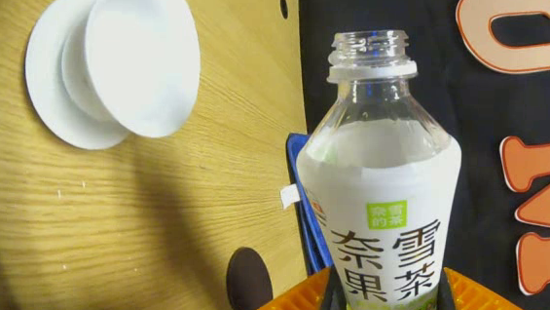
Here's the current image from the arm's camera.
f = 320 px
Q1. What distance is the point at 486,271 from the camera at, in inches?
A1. About 16.0 inches

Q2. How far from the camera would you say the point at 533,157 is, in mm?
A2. About 390 millimetres

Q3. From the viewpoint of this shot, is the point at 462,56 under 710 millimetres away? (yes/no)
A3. Yes

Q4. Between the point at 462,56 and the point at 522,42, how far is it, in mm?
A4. About 140 millimetres

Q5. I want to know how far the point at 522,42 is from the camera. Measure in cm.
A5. About 42.4 centimetres

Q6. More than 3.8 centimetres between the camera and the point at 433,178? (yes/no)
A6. Yes

